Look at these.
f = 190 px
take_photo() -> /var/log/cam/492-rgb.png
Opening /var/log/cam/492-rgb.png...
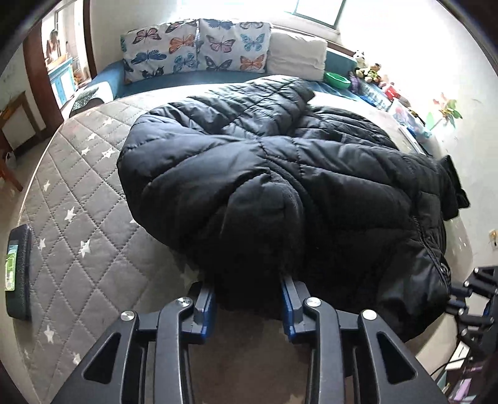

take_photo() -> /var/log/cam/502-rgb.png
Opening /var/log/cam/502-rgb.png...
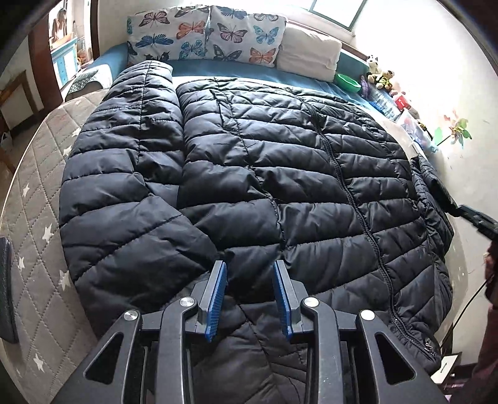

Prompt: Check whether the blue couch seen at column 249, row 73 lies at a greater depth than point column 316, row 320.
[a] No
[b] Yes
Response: b

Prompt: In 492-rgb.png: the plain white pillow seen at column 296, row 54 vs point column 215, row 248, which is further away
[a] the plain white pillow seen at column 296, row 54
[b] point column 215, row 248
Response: a

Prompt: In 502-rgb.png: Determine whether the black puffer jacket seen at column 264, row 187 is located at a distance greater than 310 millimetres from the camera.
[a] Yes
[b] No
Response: b

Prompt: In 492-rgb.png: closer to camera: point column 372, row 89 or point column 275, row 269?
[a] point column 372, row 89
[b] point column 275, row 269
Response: b

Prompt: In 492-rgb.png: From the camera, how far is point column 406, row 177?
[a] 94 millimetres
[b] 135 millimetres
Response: b

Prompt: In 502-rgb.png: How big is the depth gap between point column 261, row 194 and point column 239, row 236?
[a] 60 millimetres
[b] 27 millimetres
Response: b

